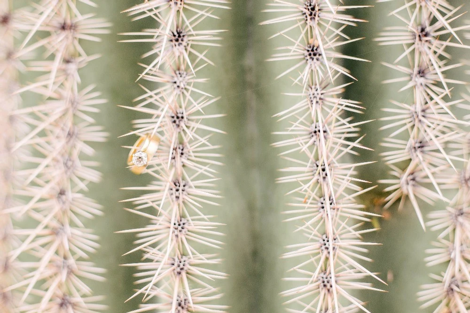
Need depth of the diamond ring from the camera. Measure in meters. 0.229 m
